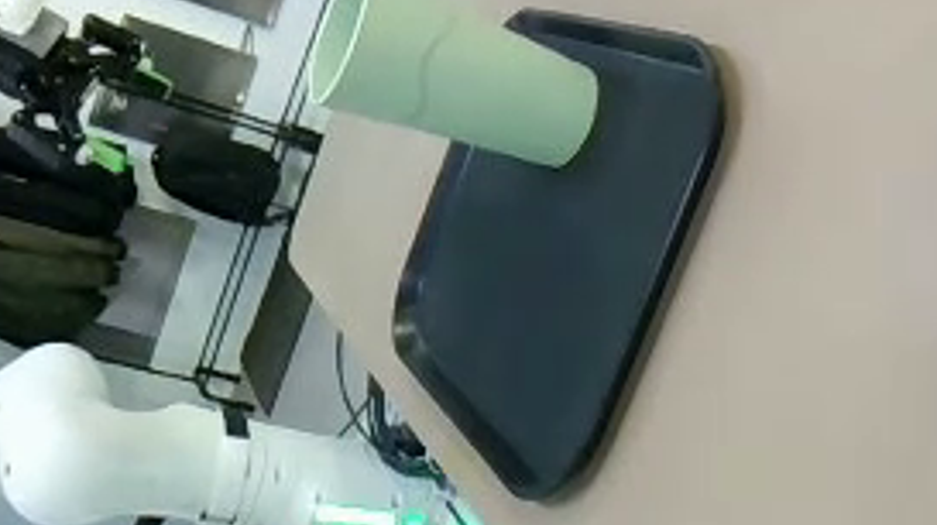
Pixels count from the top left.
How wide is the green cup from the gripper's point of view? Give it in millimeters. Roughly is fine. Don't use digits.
seventy millimetres
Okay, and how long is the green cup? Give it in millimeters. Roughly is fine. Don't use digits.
one hundred seventy-five millimetres
